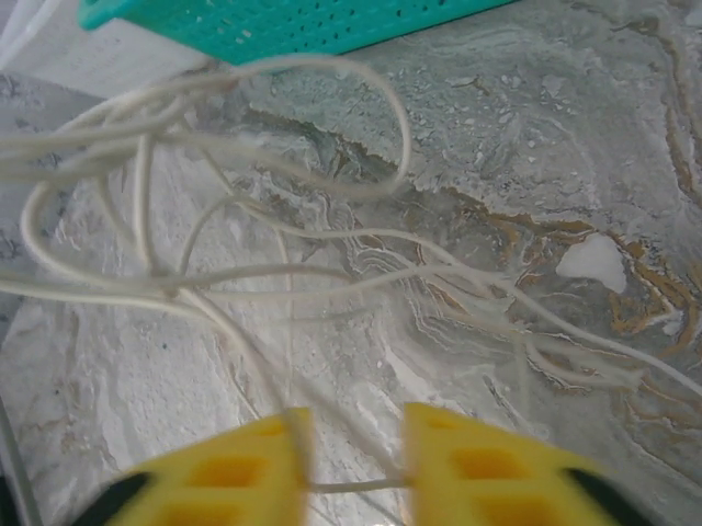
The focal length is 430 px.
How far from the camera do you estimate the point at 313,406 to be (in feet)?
0.633

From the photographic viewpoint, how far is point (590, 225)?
145 mm

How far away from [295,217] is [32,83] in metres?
0.446

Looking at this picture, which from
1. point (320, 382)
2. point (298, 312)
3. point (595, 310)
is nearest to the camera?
point (595, 310)

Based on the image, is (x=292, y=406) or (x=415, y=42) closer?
(x=292, y=406)

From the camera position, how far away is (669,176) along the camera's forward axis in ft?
0.444

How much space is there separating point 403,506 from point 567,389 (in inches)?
2.86

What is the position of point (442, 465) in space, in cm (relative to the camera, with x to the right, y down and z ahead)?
(1.4, 3.1, 6.6)

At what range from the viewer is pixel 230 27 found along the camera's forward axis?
22.4 centimetres

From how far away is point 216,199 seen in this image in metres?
0.293

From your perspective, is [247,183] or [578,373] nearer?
[578,373]

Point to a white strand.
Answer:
[352,484]

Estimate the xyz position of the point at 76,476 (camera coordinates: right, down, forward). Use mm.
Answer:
(-194, 150, 298)

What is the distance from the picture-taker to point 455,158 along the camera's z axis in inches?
7.33

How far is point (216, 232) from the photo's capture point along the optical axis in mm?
281

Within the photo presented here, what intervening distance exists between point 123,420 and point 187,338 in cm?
7.8

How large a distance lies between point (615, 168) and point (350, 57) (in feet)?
0.539

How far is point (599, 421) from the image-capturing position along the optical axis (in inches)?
5.03
